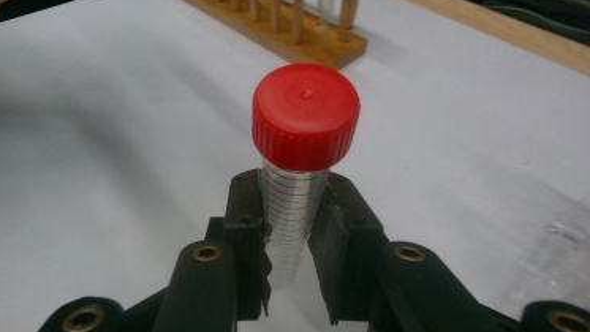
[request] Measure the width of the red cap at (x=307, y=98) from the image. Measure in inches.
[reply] 0.7 inches
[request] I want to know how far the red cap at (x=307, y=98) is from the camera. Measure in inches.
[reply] 2.3 inches
